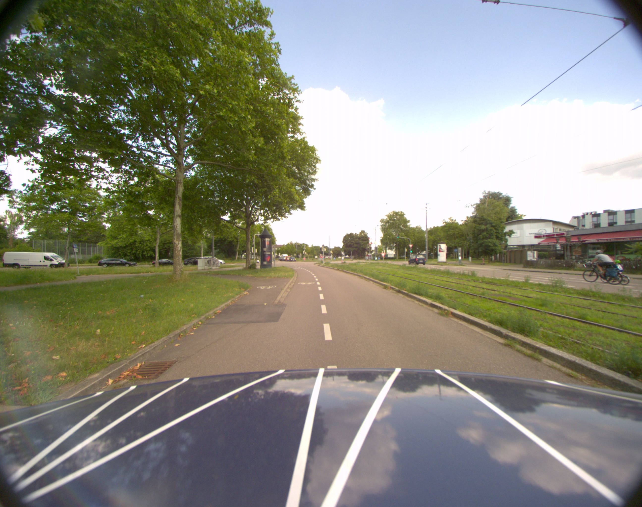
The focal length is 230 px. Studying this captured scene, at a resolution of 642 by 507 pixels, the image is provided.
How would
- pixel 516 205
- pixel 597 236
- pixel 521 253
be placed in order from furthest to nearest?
pixel 516 205 → pixel 521 253 → pixel 597 236

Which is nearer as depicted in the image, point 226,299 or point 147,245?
point 226,299

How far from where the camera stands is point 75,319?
17.7ft

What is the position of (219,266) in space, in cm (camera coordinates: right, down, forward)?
(-1443, 155, 3154)

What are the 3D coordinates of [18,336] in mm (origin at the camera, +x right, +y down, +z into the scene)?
(-5769, 1520, 4284)

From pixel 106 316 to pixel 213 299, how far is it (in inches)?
105

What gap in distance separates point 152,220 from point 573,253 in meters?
41.8

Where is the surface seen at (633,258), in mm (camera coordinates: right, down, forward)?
(24211, 197, 17515)

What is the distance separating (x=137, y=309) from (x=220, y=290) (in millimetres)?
3403

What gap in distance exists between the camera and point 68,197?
86.8 ft

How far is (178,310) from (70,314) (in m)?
2.47

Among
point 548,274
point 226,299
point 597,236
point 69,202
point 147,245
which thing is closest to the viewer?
point 226,299

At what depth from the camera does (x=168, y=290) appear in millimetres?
9265

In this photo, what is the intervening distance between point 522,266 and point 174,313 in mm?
37576

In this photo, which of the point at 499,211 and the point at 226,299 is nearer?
the point at 226,299

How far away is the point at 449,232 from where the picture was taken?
61598 millimetres

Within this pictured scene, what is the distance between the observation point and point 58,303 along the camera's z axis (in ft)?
22.8

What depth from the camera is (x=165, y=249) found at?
56.9 meters

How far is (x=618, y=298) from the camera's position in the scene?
297 inches

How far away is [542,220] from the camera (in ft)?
162

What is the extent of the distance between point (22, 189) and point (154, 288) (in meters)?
6.74

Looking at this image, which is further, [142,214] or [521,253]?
[521,253]

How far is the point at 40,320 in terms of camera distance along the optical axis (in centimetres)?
521
